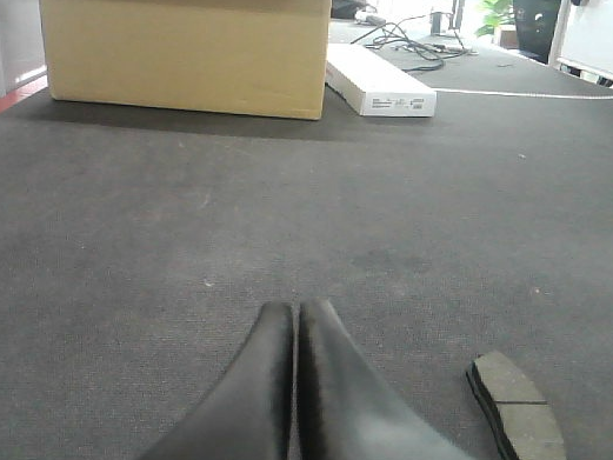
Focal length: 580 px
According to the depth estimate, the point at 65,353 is 393 mm from the camera.
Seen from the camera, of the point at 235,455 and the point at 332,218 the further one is the point at 332,218.
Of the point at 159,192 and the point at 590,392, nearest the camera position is the point at 590,392.
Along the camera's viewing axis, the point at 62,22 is 903 mm out.
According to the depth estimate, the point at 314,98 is 966 mm from the camera.
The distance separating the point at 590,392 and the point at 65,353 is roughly 350 mm.
